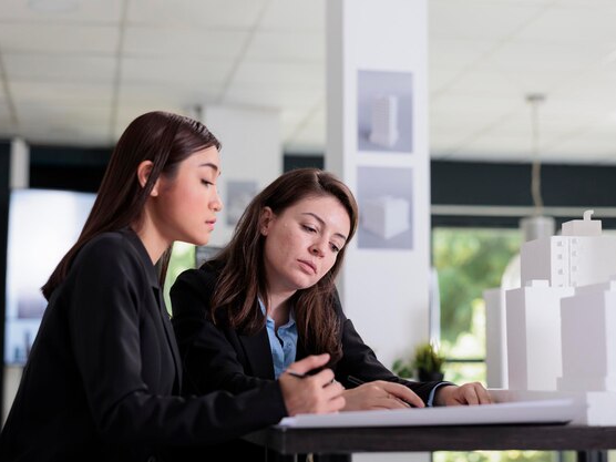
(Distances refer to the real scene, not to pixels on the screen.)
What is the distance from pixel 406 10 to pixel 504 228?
4891 millimetres

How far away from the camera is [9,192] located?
8.27 meters

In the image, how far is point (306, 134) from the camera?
816 centimetres

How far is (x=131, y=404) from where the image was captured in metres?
1.33

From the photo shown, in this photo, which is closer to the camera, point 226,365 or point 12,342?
point 226,365

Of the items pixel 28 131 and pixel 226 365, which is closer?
pixel 226 365

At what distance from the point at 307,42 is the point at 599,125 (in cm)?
292

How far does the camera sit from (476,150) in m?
8.66

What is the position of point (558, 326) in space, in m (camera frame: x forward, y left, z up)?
(1.81, -0.44, -0.17)

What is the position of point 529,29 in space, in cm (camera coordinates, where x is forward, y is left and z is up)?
(550, -119, 108)

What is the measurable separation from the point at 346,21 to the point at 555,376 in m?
3.02

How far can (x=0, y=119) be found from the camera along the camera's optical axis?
762 cm

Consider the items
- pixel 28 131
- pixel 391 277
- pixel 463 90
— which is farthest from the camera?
pixel 28 131

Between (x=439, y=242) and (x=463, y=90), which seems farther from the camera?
(x=439, y=242)

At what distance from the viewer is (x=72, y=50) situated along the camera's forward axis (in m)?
5.93

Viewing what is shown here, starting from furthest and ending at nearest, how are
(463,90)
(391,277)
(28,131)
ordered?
(28,131), (463,90), (391,277)

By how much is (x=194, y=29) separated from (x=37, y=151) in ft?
11.0

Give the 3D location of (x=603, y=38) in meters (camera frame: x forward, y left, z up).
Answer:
(5.63, -1.62, 1.06)

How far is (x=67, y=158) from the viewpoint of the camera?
855 centimetres

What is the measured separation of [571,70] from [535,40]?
2.20ft

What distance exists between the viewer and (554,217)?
9.21 metres

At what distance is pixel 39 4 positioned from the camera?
5.15 metres

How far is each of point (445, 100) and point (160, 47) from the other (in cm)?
211
